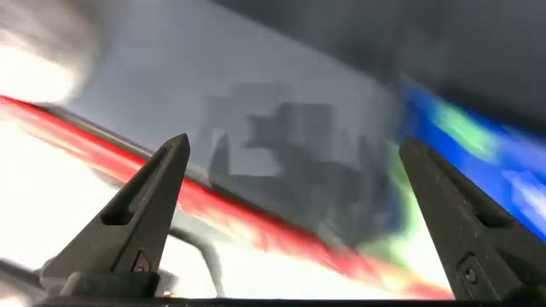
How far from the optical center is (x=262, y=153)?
220mm

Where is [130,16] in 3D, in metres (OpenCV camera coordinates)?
(-0.122, -0.117, 0.238)

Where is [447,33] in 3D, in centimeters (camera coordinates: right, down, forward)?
(15.9, -11.1, 26.0)

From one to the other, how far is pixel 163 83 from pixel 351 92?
0.510 ft

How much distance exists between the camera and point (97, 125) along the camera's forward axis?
0.213 meters

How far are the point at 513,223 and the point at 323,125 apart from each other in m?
0.158

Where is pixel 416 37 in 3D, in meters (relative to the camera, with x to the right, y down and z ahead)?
(0.129, -0.106, 0.256)

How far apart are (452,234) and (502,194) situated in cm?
12.1

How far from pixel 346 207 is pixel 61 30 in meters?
0.272

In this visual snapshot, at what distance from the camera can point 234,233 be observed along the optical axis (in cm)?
21.5

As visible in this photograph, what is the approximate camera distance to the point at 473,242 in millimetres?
78

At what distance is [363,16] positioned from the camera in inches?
10.09

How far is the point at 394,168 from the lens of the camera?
19.3 cm

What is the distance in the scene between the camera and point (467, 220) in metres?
0.081

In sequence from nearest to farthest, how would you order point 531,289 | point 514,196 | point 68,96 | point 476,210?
1. point 531,289
2. point 476,210
3. point 514,196
4. point 68,96

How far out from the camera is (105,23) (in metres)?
0.235

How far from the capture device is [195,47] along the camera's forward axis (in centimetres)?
23.6

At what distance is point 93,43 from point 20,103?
0.232ft

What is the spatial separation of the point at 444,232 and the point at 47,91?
0.274m

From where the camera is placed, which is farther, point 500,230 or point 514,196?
point 514,196

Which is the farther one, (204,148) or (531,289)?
(204,148)

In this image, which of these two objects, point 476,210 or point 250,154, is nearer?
point 476,210

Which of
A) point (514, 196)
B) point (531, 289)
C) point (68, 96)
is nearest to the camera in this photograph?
point (531, 289)
